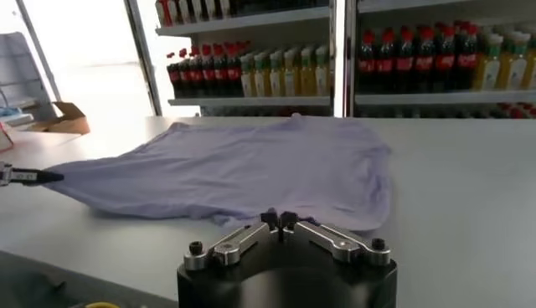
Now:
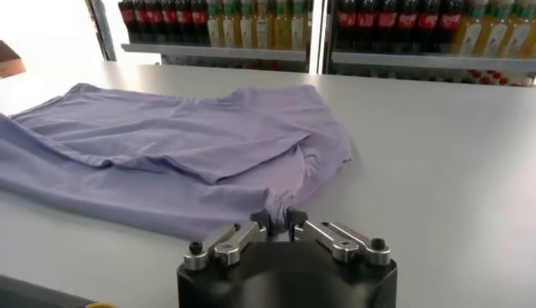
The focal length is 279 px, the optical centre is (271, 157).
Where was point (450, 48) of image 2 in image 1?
[472, 84]
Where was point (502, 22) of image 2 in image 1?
[521, 57]
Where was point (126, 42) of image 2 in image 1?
[172, 97]
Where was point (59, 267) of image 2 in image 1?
[134, 276]
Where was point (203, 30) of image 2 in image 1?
[237, 84]
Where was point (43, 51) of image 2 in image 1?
[103, 109]
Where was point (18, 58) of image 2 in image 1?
[83, 116]
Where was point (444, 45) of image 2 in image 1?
[464, 82]
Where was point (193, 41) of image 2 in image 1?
[228, 93]
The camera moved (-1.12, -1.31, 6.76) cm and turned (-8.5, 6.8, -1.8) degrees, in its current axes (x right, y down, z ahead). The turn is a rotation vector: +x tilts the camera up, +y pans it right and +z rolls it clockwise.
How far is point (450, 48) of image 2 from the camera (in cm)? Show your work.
Match in image 1: (472, 84)
Lens distortion: small
Corrected for the turn = (472, 84) rotated by (8.5, -6.8, 1.8) degrees = (436, 51)
Disparity in x = 436 - 450 = -14 px
Pixels from centre = 436 - 271 = 165 px
Depth = (focal length * move right - pixels from centre * move ahead) / disparity = (279 * (-1.12) - 165 * 6.76) / (-14) = (-312.48 - 1115.4) / (-14) = -1427.88 / (-14) = 102.0 cm
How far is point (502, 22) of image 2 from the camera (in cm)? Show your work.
Match in image 1: (521, 57)
Lens distortion: small
Corrected for the turn = (521, 57) rotated by (8.5, -6.8, 1.8) degrees = (483, 27)
Disparity in x = 483 - 502 = -19 px
Pixels from centre = 483 - 271 = 212 px
Depth = (focal length * move right - pixels from centre * move ahead) / disparity = (279 * (-1.12) - 212 * 6.76) / (-19) = (-312.48 - 1433.12) / (-19) = -1745.6 / (-19) = 91.9 cm
